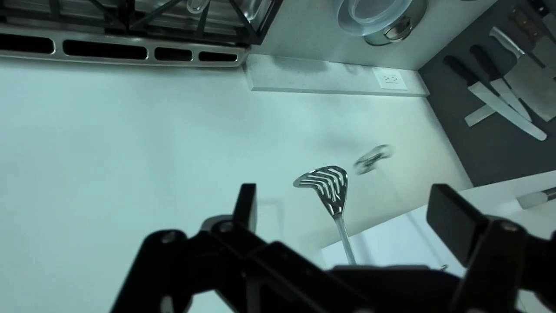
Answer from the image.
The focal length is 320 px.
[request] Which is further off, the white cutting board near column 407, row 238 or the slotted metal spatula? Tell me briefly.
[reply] Looks like the slotted metal spatula.
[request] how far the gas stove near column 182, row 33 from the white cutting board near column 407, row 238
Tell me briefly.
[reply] ~567 mm
